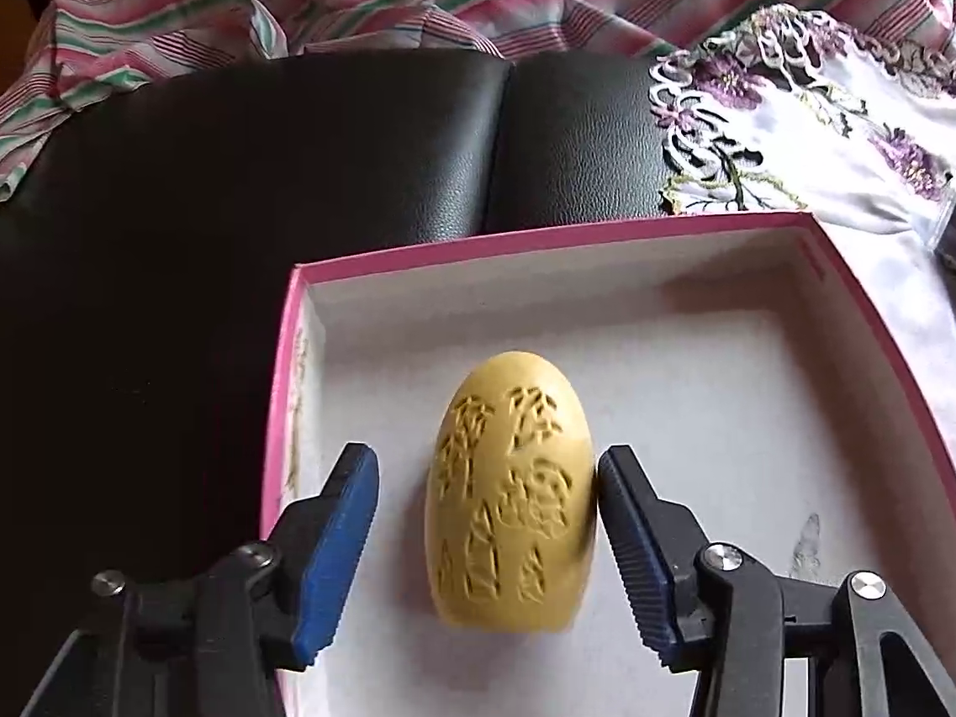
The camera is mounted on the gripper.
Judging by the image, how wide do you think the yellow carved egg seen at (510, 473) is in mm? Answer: ~38mm
